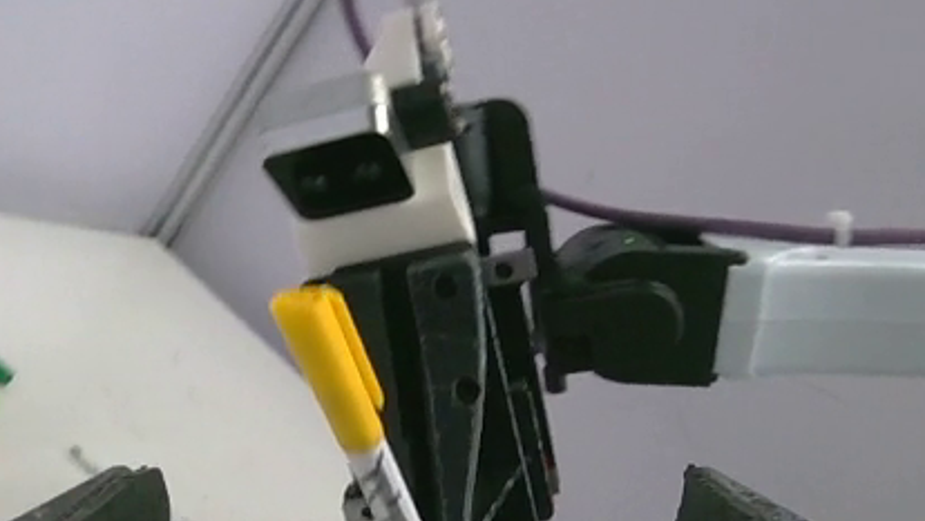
1. Width of the yellow cap at (313, 316) please. Use centimetres. Tell me briefly.
From the image, the width of the yellow cap at (313, 316) is estimated at 1.4 centimeters.
2. What's the depth of the yellow cap at (313, 316) in this frame? Use centimetres. Tell me briefly.
The yellow cap at (313, 316) appears at a camera distance of 18.1 centimeters.
3. The length of the yellow cap at (313, 316) is what? Use centimetres. Tell me briefly.
Judging from the image, the yellow cap at (313, 316) is about 3.9 centimeters long.
